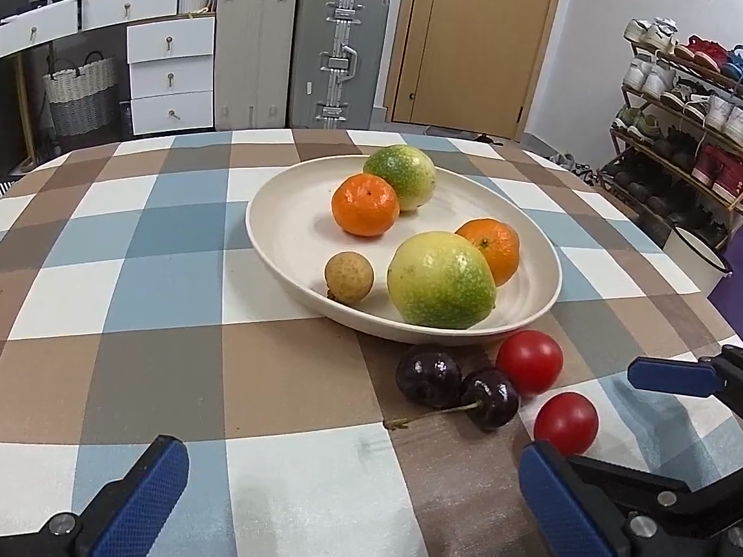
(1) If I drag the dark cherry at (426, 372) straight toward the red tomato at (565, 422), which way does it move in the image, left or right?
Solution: right
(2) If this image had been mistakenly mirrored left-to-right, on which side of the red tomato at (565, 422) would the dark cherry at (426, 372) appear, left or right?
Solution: right
